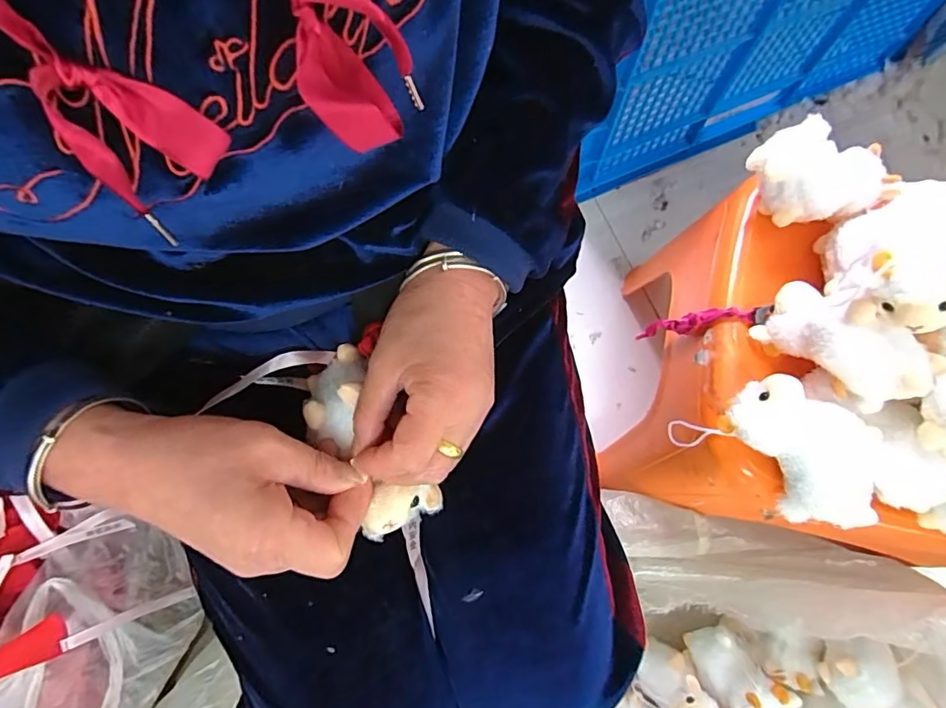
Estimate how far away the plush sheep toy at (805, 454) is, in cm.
41.0
